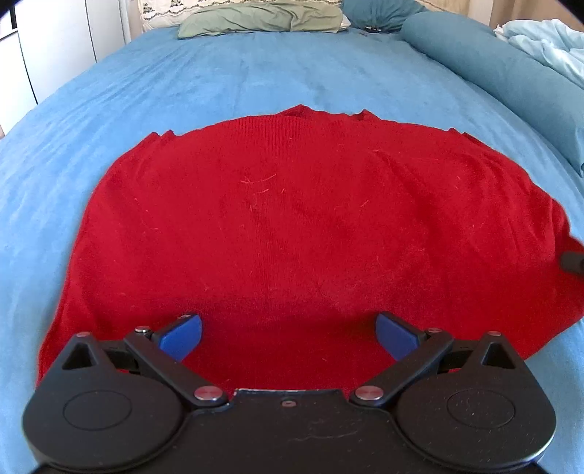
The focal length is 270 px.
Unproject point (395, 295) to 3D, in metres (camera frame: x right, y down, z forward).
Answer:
(0.057, 0.023, 0.140)

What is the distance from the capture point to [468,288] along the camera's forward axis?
139mm

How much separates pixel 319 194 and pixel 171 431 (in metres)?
0.157

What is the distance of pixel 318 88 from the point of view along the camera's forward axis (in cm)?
34.5

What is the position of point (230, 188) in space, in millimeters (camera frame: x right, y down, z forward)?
(-42, -45, 178)

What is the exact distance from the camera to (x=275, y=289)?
0.140 m

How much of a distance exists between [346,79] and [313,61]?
0.126 m

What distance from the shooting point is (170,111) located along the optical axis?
295 mm

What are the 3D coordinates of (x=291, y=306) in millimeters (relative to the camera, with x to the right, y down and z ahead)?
(0, 27, 137)

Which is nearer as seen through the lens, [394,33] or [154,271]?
[154,271]

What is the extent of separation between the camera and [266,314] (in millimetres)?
136

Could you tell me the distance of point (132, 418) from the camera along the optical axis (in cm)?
4.5

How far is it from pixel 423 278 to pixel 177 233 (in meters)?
0.151

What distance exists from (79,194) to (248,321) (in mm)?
219

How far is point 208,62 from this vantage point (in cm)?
44.9

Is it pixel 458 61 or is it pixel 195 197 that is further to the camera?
pixel 458 61

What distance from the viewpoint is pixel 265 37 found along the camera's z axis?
2.108 feet

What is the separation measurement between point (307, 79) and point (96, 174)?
335 mm

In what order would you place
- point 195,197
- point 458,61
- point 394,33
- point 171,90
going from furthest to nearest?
point 394,33
point 458,61
point 171,90
point 195,197

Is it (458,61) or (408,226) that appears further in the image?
(458,61)

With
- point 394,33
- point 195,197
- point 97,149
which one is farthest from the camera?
point 394,33

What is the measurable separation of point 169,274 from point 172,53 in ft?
2.432

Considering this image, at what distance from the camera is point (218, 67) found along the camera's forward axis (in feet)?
1.366
